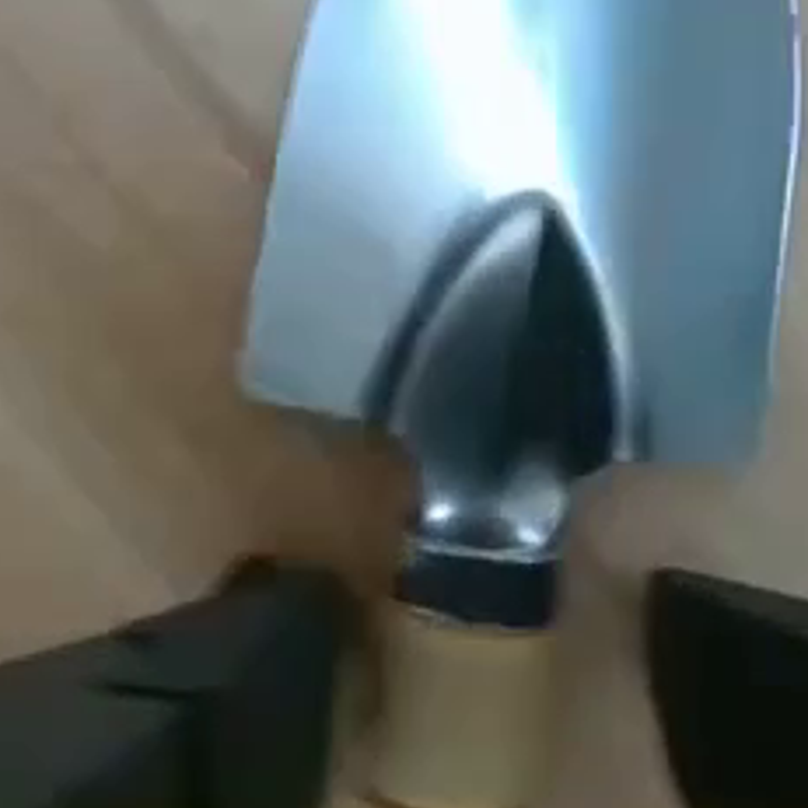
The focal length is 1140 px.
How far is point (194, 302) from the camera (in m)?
0.096
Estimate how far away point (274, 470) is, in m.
0.099
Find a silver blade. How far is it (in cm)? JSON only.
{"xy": [547, 64], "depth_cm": 8.8}
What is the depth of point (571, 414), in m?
0.093
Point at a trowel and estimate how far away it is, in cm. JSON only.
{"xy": [533, 180], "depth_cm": 9.0}
